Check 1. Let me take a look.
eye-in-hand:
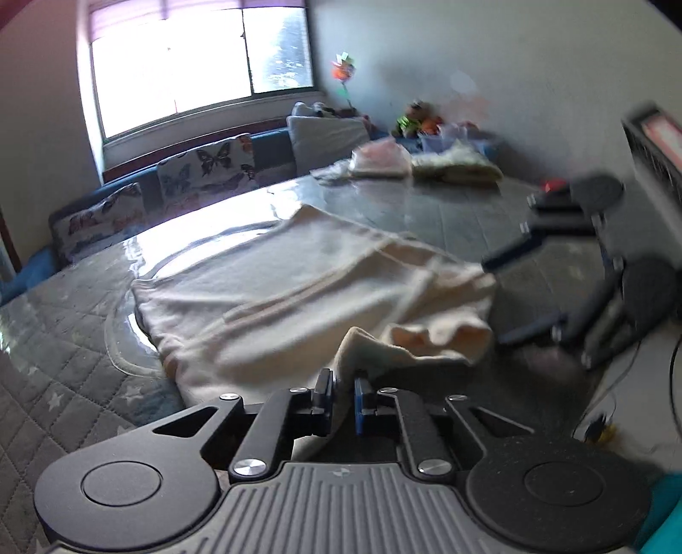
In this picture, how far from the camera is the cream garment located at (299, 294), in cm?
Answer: 27.7
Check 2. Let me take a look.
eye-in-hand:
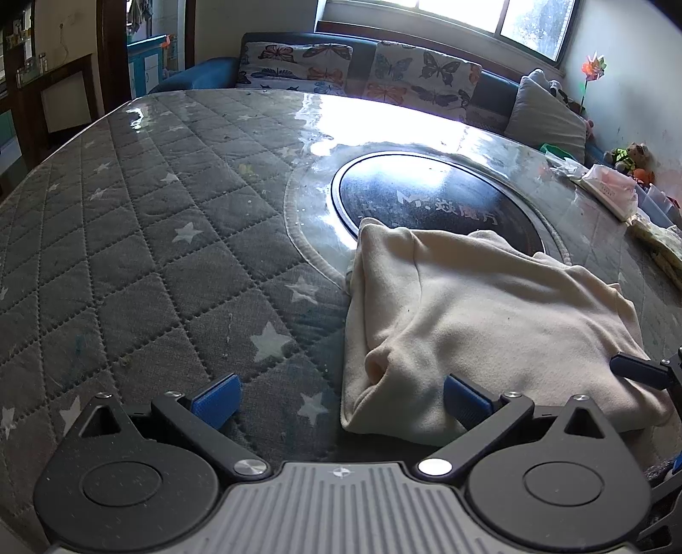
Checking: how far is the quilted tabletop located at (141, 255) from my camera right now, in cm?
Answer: 20.5
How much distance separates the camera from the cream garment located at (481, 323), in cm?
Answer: 18.1
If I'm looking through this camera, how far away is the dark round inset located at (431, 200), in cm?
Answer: 31.1
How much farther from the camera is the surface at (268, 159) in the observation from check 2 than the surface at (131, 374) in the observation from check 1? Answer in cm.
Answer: 8.6
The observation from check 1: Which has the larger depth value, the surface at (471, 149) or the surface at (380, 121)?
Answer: surface at (380, 121)
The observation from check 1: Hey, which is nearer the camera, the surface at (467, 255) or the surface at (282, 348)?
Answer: surface at (282, 348)
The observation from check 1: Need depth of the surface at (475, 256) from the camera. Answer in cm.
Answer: 32.7
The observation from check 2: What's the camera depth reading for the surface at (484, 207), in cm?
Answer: 32.3
